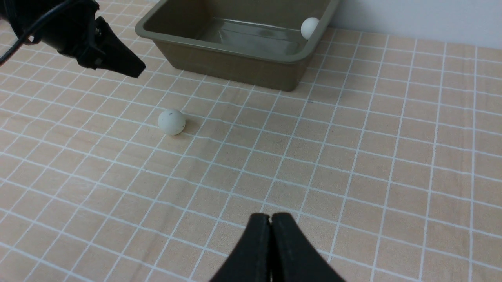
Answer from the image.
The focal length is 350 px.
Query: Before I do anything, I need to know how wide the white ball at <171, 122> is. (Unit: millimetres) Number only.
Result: 39
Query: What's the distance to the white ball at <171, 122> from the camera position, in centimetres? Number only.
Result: 53.2
